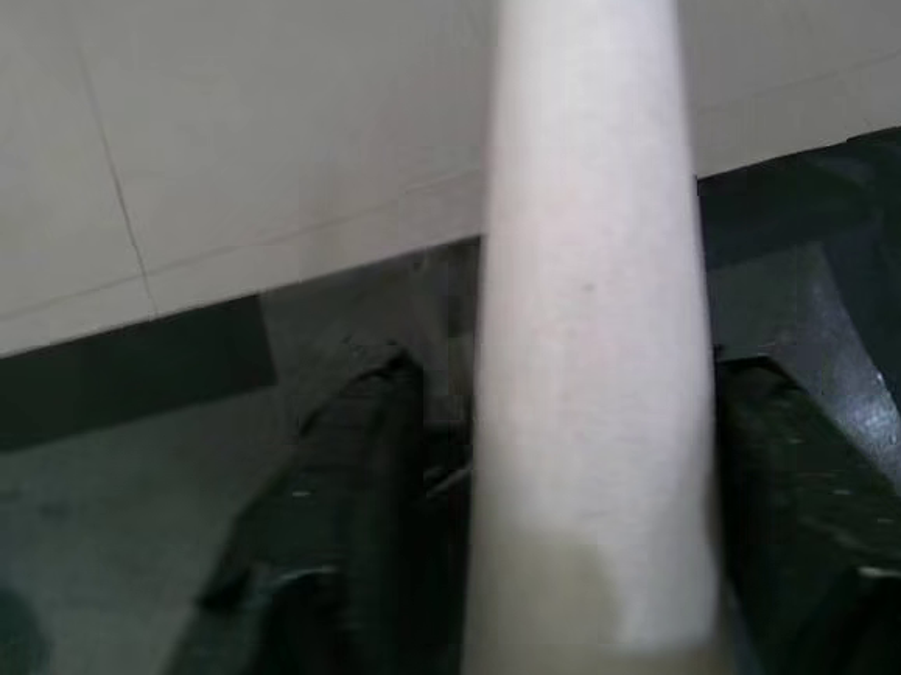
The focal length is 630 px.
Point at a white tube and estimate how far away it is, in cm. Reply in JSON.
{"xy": [596, 568], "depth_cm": 6.9}
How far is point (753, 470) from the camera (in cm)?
6.9
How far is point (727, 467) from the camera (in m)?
0.07
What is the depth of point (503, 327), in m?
0.08
